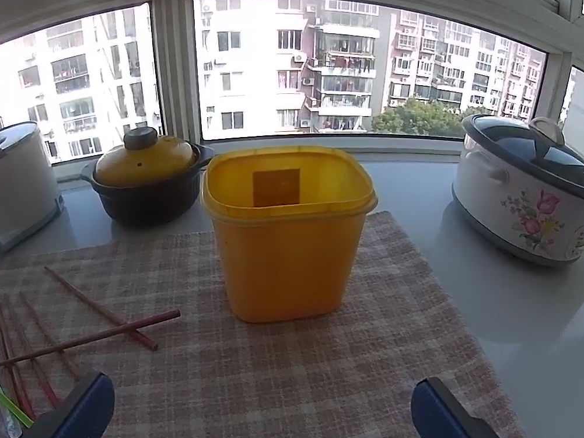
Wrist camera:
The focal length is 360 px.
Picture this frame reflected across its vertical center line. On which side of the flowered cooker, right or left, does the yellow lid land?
right

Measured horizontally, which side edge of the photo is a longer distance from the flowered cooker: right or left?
left

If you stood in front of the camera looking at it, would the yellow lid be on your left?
no

